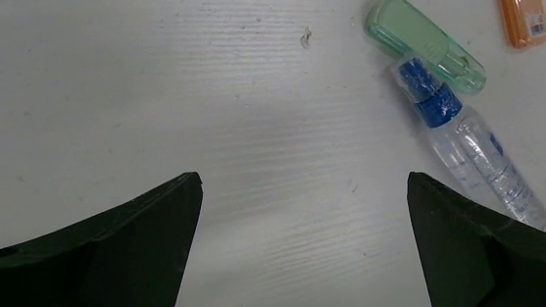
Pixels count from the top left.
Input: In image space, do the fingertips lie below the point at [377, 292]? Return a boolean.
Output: False.
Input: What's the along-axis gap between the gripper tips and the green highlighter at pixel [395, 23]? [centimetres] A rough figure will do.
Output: 10 centimetres forward.
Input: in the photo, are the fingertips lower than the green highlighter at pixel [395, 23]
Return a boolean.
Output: True.
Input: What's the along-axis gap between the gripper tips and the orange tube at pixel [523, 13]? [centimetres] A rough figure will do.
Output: 13 centimetres forward.
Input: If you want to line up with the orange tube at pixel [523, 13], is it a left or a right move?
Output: From what I can see, right.
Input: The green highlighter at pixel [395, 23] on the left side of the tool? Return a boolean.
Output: False
